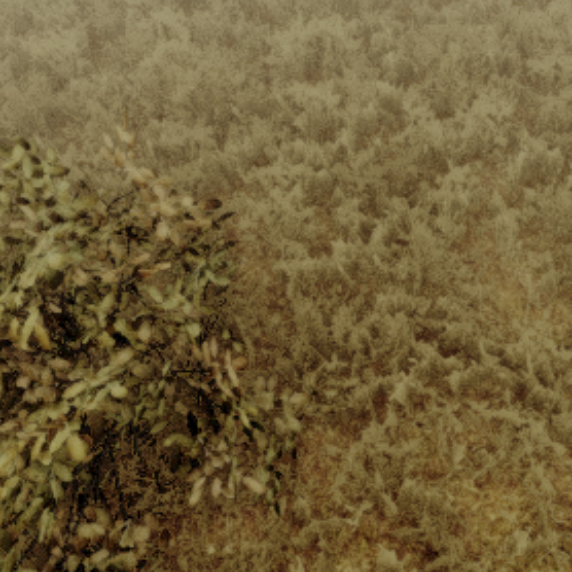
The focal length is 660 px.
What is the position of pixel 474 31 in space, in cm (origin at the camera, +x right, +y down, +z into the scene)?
(189, -254, 609)

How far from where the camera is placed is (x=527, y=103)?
575cm

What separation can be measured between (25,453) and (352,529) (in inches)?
71.3

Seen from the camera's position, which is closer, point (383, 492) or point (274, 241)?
point (383, 492)

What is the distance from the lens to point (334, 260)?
506cm

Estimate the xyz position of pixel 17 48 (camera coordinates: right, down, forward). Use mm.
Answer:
(-2940, -2654, 7224)

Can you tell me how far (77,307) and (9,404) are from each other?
523 mm

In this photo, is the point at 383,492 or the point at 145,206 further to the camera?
the point at 383,492

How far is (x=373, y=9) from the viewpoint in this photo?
676cm

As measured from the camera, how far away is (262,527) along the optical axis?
14.9 ft

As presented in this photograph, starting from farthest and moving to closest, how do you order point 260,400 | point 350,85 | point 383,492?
point 350,85 > point 383,492 > point 260,400

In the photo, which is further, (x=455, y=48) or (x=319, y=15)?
(x=319, y=15)

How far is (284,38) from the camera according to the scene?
237 inches

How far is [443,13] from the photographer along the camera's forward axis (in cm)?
631

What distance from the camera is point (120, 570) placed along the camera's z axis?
3.39m

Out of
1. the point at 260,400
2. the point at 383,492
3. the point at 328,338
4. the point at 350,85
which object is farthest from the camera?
the point at 350,85

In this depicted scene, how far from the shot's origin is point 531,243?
200 inches

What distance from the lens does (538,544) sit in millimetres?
4034

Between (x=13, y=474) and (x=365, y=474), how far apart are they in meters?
1.96

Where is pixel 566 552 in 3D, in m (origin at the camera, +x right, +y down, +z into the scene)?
(1.66, 1.50, 4.11)

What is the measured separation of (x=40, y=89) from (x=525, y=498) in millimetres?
5510

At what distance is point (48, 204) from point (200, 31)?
13.3 feet

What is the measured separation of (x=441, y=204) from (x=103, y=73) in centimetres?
384
